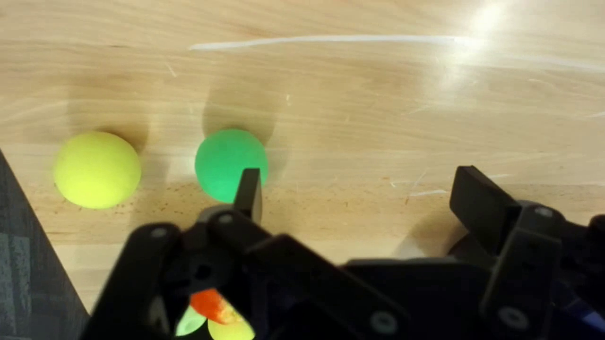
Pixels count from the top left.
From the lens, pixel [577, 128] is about 32.7 cm away.
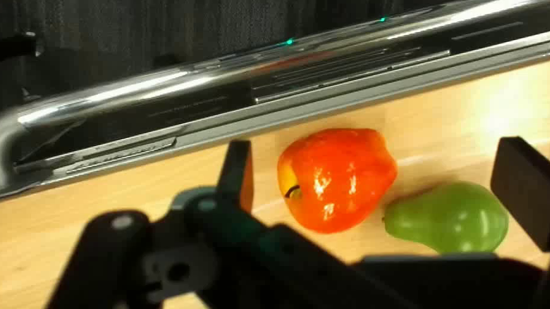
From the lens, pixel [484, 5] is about 34.8 cm away.
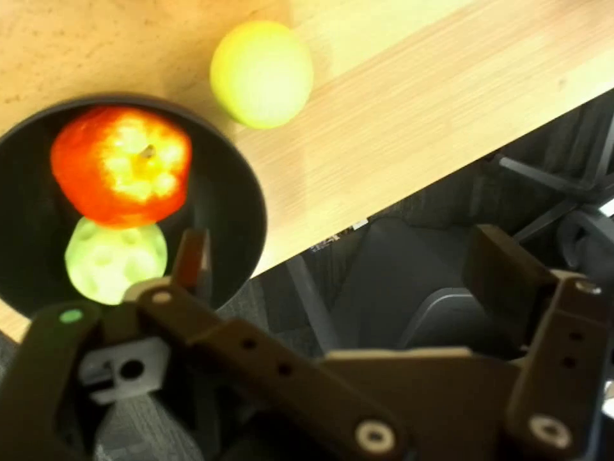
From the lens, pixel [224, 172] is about 29.9 cm away.
